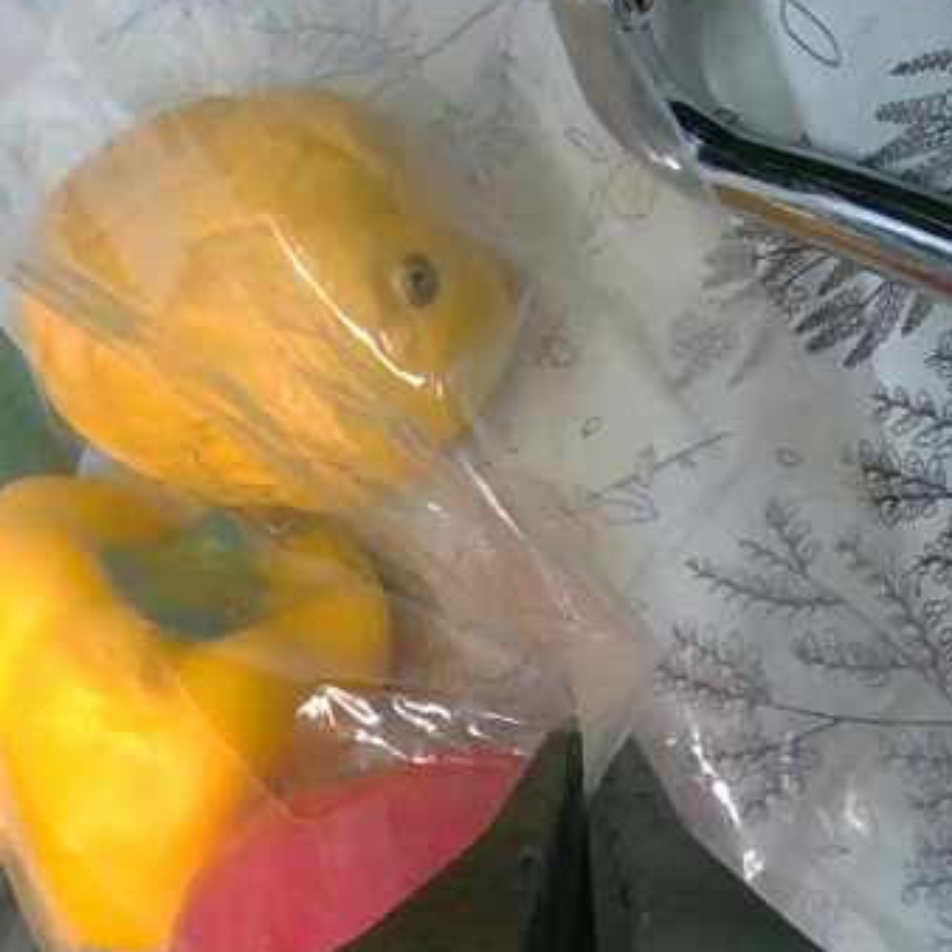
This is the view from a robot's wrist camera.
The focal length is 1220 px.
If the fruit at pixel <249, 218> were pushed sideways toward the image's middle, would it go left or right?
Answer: right
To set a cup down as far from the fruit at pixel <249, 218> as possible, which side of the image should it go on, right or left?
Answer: right
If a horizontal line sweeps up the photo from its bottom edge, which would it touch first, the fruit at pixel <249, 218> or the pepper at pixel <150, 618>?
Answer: the pepper
